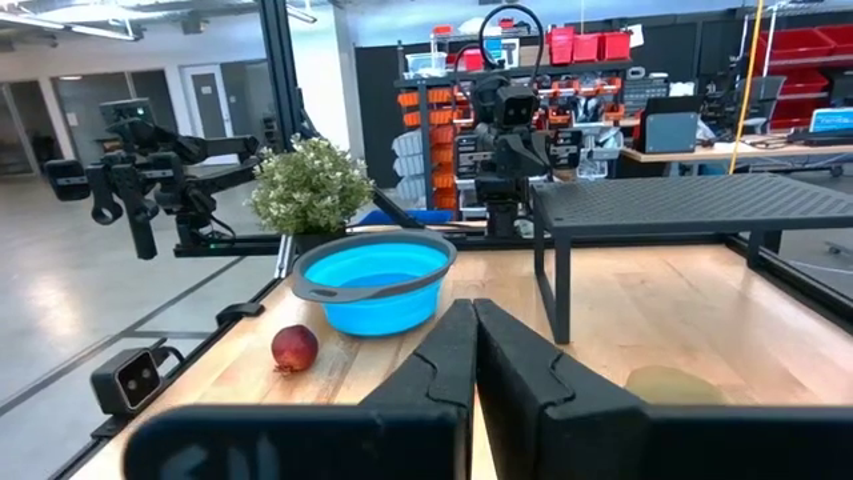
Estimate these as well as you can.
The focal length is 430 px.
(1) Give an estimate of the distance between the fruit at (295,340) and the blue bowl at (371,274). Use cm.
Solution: 18.3
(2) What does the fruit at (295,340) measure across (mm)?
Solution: 45
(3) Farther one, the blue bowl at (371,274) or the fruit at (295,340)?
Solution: blue bowl
